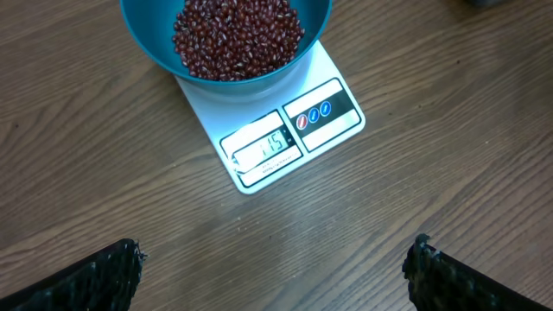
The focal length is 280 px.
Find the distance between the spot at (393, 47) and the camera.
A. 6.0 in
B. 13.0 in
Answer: B.
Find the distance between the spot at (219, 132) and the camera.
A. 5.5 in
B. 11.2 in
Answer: B.
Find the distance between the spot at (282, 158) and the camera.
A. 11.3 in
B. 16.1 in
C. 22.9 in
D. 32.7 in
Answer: A.
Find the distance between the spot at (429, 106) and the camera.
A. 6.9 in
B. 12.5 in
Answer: B.
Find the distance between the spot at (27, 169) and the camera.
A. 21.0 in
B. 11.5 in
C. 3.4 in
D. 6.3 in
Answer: B.
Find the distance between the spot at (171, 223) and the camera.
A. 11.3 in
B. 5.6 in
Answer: A.
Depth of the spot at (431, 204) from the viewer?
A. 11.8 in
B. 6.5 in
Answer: A.
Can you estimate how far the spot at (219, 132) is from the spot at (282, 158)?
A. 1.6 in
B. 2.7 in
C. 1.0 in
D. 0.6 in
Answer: B.
